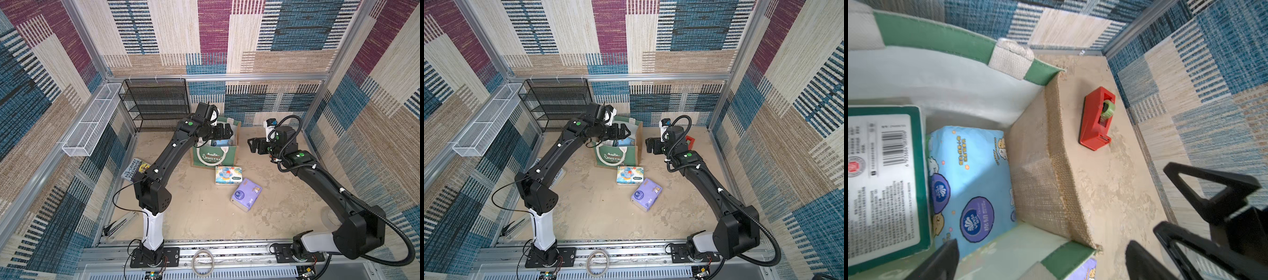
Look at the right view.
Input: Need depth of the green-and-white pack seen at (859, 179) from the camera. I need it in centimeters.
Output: Roughly 15.2 centimeters from the viewpoint.
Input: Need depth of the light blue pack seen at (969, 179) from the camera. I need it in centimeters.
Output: Roughly 20.8 centimeters from the viewpoint.
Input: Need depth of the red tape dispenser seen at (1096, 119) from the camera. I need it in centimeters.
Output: Roughly 45.6 centimeters from the viewpoint.
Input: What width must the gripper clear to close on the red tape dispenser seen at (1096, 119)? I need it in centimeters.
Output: About 7.7 centimeters across.
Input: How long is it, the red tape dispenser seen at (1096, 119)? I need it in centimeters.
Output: Maybe 16.7 centimeters.
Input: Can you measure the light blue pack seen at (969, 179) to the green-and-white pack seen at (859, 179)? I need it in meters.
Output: Best guess: 0.092 meters.
